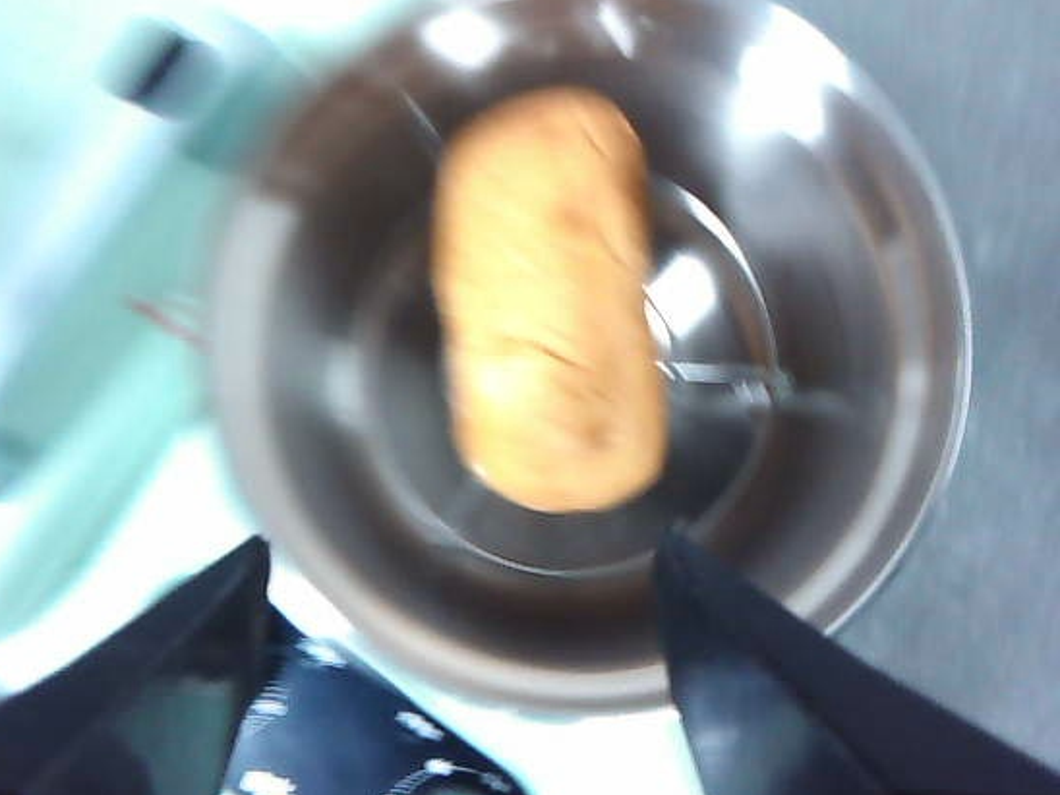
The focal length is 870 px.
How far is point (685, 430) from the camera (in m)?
0.220
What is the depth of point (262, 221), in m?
0.190
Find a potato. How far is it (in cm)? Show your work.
Pixel: (542, 250)
Edges: (528, 94), (564, 512)
Size in the image = sqrt((564 - 528)^2 + (512 - 94)^2) = 420 px
Actual size: about 9.4 cm
Distance = focal length * actual size / size in the image = 870 * 9.4 / 420 = 19.5 cm
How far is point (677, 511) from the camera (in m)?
0.214
